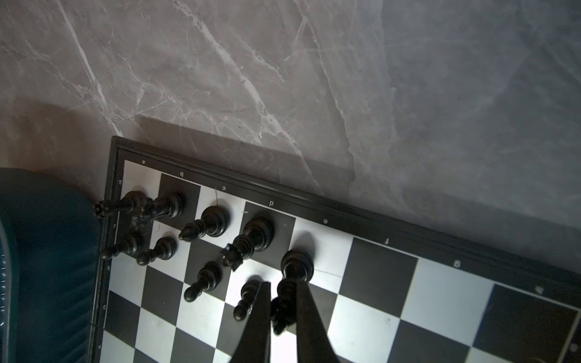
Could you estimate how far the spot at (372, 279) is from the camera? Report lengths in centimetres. Roughly 11.9 centimetres.
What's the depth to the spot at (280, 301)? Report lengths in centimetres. 8.8 centimetres or so.
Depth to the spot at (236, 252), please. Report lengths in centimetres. Around 9.7 centimetres.
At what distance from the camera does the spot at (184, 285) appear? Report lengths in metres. About 0.153 metres.
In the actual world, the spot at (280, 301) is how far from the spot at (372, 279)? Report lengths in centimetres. Roughly 6.1 centimetres in a straight line.
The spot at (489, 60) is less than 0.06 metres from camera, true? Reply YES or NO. NO.
